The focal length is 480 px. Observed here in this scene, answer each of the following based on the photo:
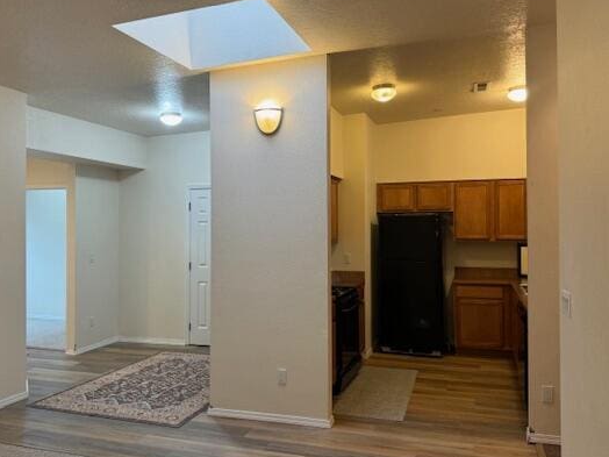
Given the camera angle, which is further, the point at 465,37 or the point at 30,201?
the point at 30,201

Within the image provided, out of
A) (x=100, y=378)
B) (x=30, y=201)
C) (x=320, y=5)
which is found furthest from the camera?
(x=30, y=201)

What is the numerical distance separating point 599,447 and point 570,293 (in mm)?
622

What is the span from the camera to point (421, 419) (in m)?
3.68

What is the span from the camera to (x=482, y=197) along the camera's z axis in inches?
225

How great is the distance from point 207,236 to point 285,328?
2.92 m

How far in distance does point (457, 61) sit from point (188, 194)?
3.81m

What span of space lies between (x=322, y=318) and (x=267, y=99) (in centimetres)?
169

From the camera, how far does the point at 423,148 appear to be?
5.99m

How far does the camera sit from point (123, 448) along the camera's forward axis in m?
3.20

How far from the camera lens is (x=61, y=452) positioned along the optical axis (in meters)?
3.13

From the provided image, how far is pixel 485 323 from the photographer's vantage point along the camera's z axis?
5491 mm

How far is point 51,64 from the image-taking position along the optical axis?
139 inches

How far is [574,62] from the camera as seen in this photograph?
188cm

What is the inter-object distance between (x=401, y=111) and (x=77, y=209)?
13.3ft

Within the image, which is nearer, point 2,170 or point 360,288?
point 2,170

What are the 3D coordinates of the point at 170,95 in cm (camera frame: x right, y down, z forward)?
(-125, -124, 444)

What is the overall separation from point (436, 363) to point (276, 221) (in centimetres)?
280

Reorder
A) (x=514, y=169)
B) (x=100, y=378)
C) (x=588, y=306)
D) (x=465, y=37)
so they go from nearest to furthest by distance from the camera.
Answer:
(x=588, y=306), (x=465, y=37), (x=100, y=378), (x=514, y=169)

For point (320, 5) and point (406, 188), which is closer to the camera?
point (320, 5)

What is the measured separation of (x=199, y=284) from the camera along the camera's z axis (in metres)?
6.24

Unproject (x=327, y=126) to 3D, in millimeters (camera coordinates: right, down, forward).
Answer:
(166, -754, 3529)

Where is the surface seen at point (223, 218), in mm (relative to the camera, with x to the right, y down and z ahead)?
(-636, -83, 3755)
